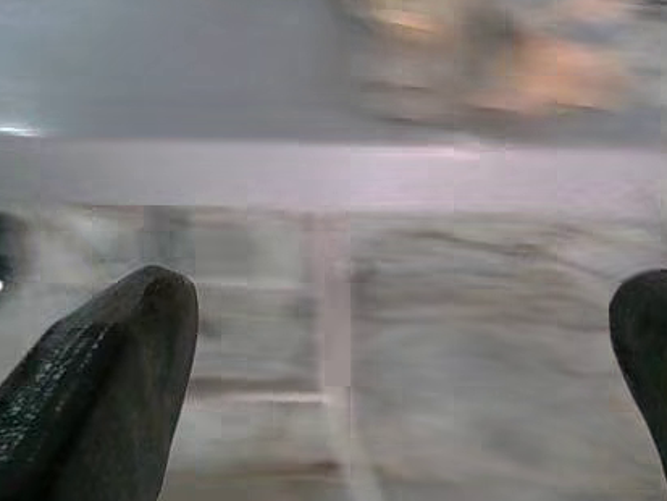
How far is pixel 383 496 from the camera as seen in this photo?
0.941 metres

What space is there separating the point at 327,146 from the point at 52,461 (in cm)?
30.4

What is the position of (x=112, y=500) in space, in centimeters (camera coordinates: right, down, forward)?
(-2.4, 2.7, 7.0)

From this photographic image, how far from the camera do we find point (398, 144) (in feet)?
1.158

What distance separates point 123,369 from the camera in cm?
7.3

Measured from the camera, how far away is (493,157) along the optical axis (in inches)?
13.87

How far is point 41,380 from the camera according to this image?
6.7 centimetres

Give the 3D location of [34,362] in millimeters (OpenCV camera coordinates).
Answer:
(-32, 12, 70)

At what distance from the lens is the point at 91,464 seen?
2.57 inches

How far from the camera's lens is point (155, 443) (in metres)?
0.084

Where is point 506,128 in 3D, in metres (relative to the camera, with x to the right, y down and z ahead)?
(0.099, -0.070, 0.372)

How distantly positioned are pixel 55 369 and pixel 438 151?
0.303 m

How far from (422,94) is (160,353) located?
0.305 m

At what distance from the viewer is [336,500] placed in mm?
938

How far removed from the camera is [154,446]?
0.272 feet
